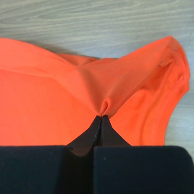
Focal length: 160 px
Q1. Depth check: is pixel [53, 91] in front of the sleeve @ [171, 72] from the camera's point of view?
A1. no

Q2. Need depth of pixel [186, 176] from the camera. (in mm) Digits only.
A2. 29

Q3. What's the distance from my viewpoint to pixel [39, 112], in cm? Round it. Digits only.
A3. 37

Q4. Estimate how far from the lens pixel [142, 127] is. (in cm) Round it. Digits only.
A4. 30

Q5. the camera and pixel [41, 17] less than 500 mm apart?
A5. yes

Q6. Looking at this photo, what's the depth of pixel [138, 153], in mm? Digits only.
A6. 33

